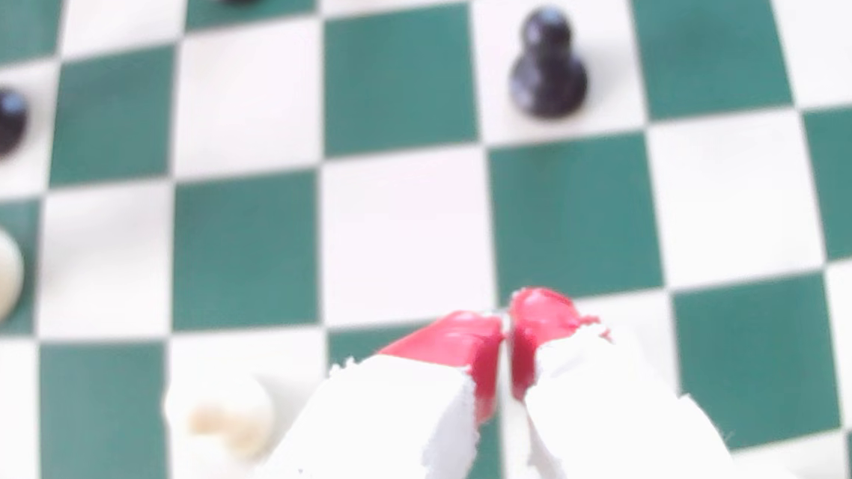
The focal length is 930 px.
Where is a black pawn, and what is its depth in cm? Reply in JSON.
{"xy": [550, 76], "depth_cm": 20.1}
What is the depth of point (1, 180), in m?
0.225
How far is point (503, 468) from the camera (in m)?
0.180
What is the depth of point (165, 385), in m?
0.198
